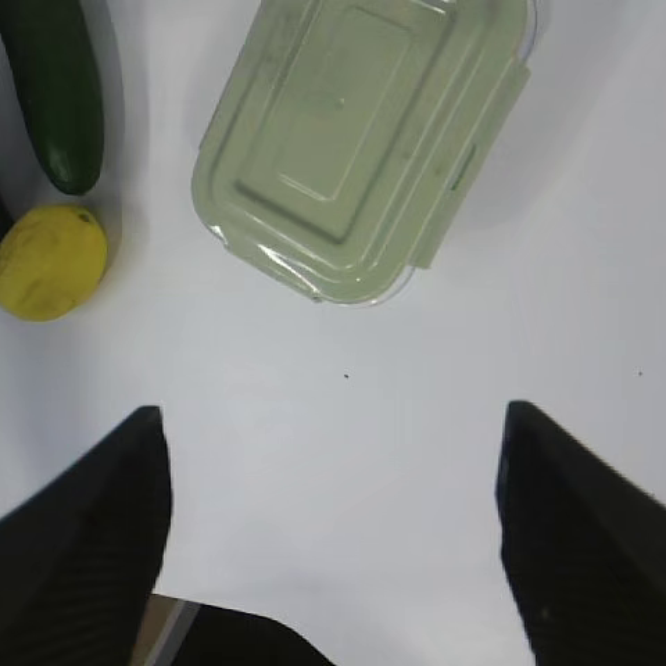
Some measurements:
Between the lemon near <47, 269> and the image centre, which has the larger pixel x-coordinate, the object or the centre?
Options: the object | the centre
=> the centre
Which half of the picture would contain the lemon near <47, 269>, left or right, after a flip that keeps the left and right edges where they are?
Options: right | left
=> left
